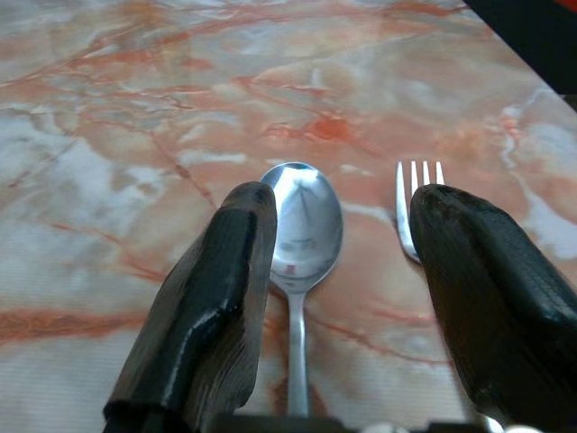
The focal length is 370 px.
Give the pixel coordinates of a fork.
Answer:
[403,216]

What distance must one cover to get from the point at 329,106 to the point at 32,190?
17.2 centimetres

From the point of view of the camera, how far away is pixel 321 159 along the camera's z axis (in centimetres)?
19.5

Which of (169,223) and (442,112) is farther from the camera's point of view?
(442,112)

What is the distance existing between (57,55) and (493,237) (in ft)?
1.096

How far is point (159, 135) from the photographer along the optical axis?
209 millimetres

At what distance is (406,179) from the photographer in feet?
0.601

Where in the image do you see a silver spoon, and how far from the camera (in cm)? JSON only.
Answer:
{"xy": [306, 221], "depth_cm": 15.7}

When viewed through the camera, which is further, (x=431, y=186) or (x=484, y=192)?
(x=484, y=192)

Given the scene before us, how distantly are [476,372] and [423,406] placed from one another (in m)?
0.050

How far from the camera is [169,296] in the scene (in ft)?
0.199

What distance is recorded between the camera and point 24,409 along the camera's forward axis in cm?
10.6

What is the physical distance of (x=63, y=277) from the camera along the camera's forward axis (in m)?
0.140

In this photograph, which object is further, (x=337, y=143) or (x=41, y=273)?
(x=337, y=143)

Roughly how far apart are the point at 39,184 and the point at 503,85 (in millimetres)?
304

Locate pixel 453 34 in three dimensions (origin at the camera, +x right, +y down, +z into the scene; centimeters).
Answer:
(15.8, -16.5, 34.0)

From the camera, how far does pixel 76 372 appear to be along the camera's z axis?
4.49 inches

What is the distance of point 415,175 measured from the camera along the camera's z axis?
0.611 ft

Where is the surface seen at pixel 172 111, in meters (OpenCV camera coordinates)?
(-0.071, -0.062, 0.228)
